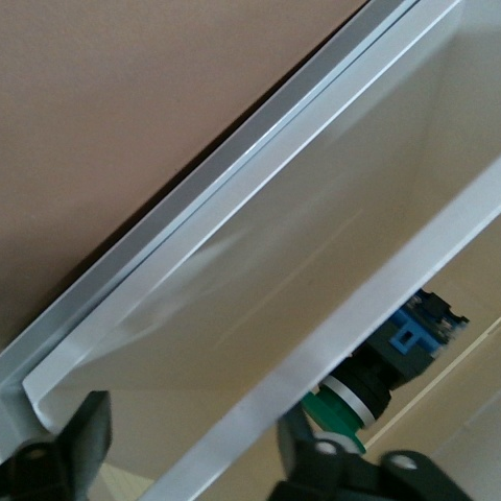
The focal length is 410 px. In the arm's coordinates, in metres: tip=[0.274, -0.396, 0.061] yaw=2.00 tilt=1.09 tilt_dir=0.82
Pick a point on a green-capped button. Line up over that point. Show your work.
Green-capped button: pixel (340, 409)
Spot straight below the gripper: (146, 341)
Gap right in the picture ≈ 0.052 m
Gap up in the picture ≈ -0.015 m
Picture right, in the arm's axes = (cos(yaw), sin(yaw)) = (cos(2.00), sin(2.00)) = (-0.416, 0.909)
Picture up, in the arm's axes = (-sin(yaw), cos(yaw)) = (-0.909, -0.416)
Move = gap right × picture right + gap up × picture up = 0.052 × (-0.416, 0.909) + (-0.015) × (-0.909, -0.416) = (-0.008, 0.054) m
Goal = tip + move = (0.274, -0.396) + (-0.008, 0.054) = (0.266, -0.342) m
Distance to move = √((-0.008)² + 0.054²) = 0.055 m
Lined up to begin with (within 0.02 m)? 0.055 ≥ 0.02, so no
